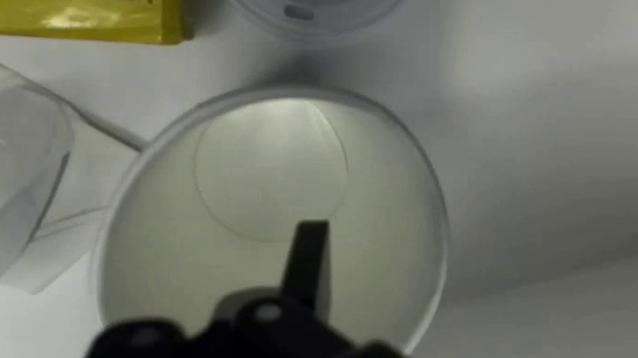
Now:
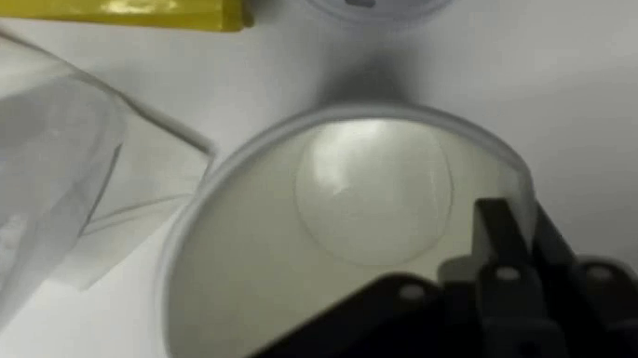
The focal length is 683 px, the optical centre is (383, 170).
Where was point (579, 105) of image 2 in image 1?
[516, 111]
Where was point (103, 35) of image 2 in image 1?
[52, 46]
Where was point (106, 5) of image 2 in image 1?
[48, 19]
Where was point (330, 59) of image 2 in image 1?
[274, 69]
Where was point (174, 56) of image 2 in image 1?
[122, 66]
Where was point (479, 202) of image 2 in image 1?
moved
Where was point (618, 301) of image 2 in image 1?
on the gripper
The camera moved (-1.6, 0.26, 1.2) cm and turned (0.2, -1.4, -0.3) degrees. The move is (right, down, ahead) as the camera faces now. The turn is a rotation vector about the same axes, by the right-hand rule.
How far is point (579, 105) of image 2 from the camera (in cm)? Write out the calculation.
Same point in image 1: (516, 111)
Lens distortion: small
With the camera's turn undone = (516, 111) rotated by (-0.2, 1.4, 0.3) degrees = (534, 114)
Parallax in x = 534 - 579 = -45 px
Pixels from centre = 534 - 383 = 151 px
Depth = (focal length * move right - pixels from centre * move ahead) / parallax = (683 * (-1.6) - 151 * 1.2) / (-45) = (-1092.8 - 181.2) / (-45) = -1274 / (-45) = 28.3 cm
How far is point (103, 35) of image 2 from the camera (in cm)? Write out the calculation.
Same point in image 1: (52, 46)
Lens distortion: small
With the camera's turn undone = (52, 46) rotated by (-0.2, 1.4, 0.3) degrees = (73, 48)
Parallax in x = 73 - 103 = -30 px
Pixels from centre = 73 - 383 = -310 px
Depth = (focal length * move right - pixels from centre * move ahead) / parallax = (683 * (-1.6) - (-310) * 1.2) / (-30) = (-1092.8 - (-372)) / (-30) = -720.8 / (-30) = 24.0 cm
